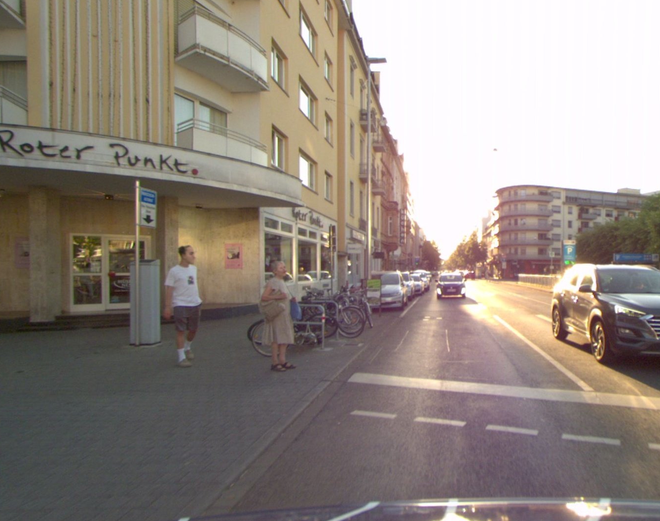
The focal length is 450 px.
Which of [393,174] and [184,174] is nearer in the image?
[184,174]

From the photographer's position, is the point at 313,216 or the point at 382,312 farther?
the point at 313,216

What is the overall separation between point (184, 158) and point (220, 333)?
14.5 ft

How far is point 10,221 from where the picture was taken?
48.9 feet

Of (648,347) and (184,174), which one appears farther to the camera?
(184,174)

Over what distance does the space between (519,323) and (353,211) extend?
20.5 m

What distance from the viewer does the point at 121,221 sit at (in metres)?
15.3

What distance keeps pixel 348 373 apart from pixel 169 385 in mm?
2493

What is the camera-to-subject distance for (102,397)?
676 cm

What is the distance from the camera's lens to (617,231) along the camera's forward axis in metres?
43.0

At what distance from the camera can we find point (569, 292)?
824 cm

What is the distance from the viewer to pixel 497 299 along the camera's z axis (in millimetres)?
21412

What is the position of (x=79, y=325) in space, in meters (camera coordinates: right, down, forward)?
(-5.82, 1.65, 13.25)

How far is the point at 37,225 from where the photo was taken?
1329cm

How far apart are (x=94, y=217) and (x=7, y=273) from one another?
250 cm

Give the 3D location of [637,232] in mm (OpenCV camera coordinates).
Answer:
(31053, -2983, 39178)

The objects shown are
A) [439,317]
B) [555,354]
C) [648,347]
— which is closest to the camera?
[648,347]

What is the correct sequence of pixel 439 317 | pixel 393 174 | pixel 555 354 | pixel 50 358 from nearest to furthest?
pixel 555 354 < pixel 50 358 < pixel 439 317 < pixel 393 174

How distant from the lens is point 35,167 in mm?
11172

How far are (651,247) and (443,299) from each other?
21.7m

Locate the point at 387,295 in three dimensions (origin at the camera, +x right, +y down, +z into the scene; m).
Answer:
(2.39, 1.33, 17.35)

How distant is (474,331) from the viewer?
10862 millimetres

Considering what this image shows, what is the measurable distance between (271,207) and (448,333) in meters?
7.30
